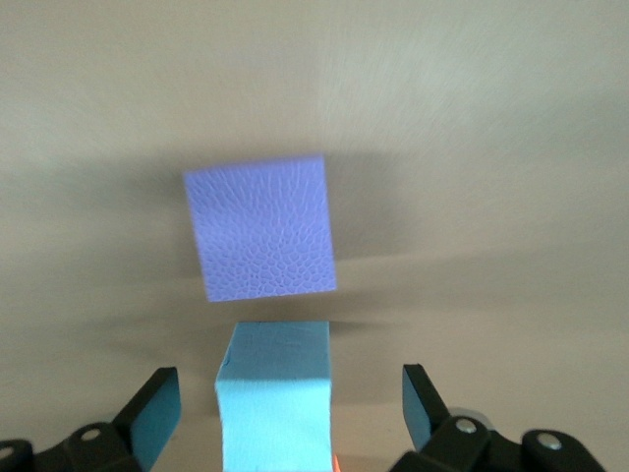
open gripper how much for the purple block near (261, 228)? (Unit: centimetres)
Around 5.8 centimetres.

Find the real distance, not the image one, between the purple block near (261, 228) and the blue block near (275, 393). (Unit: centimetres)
Around 7.7 centimetres.

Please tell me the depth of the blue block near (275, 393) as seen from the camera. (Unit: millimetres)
Around 175 millimetres.

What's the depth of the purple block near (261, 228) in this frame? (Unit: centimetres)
Around 16.2 centimetres.

